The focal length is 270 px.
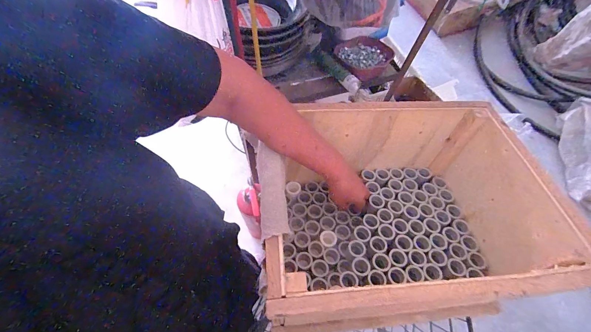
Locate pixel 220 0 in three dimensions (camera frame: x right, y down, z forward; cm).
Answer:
(-13.8, -30.3, 49.4)

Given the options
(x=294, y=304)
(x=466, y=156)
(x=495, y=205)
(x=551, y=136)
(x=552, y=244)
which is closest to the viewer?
(x=294, y=304)

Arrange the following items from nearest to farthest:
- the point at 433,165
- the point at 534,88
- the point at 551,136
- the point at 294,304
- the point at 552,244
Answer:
the point at 294,304, the point at 552,244, the point at 433,165, the point at 551,136, the point at 534,88

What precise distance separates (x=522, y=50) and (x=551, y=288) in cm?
243.4

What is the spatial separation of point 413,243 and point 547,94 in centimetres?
211.4

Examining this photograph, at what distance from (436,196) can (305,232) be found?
289mm

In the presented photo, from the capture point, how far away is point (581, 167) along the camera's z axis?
4.995ft

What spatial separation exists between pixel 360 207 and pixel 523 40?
2.38 meters

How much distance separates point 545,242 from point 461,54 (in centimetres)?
209.8

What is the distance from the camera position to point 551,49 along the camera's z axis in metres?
1.79

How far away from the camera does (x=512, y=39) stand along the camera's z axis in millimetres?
2023

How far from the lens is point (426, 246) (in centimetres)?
50.3

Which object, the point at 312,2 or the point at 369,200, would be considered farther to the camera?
the point at 369,200

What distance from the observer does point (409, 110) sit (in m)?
0.48

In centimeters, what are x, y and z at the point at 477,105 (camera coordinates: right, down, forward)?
(32.5, -10.8, 48.2)

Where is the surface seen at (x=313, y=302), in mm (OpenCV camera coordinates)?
(18, 139, 274)

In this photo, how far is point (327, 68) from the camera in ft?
3.20

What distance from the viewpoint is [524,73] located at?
77.03 inches

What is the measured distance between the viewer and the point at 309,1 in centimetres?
44.7

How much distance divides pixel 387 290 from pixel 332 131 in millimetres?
283

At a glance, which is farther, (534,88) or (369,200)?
(534,88)

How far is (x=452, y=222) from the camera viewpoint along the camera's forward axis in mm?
534

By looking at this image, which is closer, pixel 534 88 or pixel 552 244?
pixel 552 244
